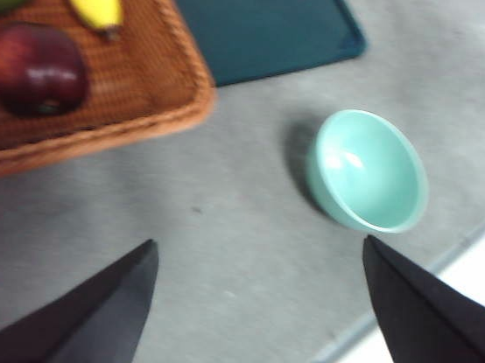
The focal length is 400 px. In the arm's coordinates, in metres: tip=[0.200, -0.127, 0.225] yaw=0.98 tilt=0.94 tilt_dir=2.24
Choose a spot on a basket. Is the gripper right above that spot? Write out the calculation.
Basket: pixel (151, 92)
Going straight down, the gripper lands at: (153, 324)
Error right in the picture ≈ -0.031 m
Error up in the picture ≈ 0.183 m
Picture right, in the arm's axes = (cos(yaw), sin(yaw)) = (cos(0.98), sin(0.98)) = (0.557, 0.830)
Picture up, in the arm's axes = (-sin(yaw), cos(yaw)) = (-0.830, 0.557)
Move = error right · picture right + error up · picture up = -0.031 · (0.557, 0.830) + 0.183 · (-0.830, 0.557) = (-0.169, 0.076) m
Target = tip + move = (0.200, -0.127) + (-0.169, 0.076) = (0.031, -0.051) m
Length of the move = √((-0.169)² + 0.076²) = 0.185 m
Lined up (within 0.02 m)? 0.185 ≥ 0.02, so no
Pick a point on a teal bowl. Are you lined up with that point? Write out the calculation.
Teal bowl: pixel (369, 171)
Going straight down, the gripper lands at: (153, 324)
Error right in the picture ≈ 0.205 m
Error up in the picture ≈ 0.159 m
Picture right, in the arm's axes = (cos(yaw), sin(yaw)) = (cos(0.98), sin(0.98)) = (0.557, 0.830)
Picture up, in the arm's axes = (-sin(yaw), cos(yaw)) = (-0.830, 0.557)
Move = error right · picture right + error up · picture up = 0.205 · (0.557, 0.830) + 0.159 · (-0.830, 0.557) = (-0.018, 0.259) m
Target = tip + move = (0.200, -0.127) + (-0.018, 0.259) = (0.182, 0.132) m
Length of the move = √((-0.018)² + 0.259²) = 0.260 m
Lined up (within 0.02 m)? 0.260 ≥ 0.02, so no
